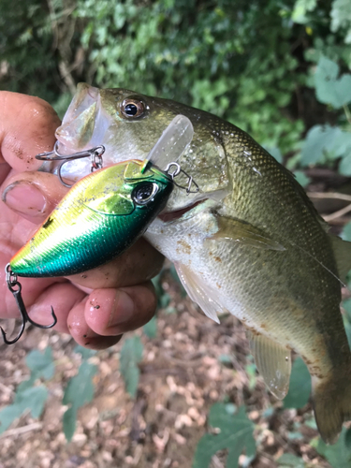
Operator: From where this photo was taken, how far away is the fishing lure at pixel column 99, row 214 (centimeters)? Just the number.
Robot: 13.2
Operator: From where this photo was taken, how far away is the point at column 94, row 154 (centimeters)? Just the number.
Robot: 14.7
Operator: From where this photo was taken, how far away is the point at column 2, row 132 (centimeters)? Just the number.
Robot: 17.1
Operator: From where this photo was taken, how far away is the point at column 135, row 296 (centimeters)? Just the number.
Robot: 17.8
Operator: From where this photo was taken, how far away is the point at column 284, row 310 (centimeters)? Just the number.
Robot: 17.6
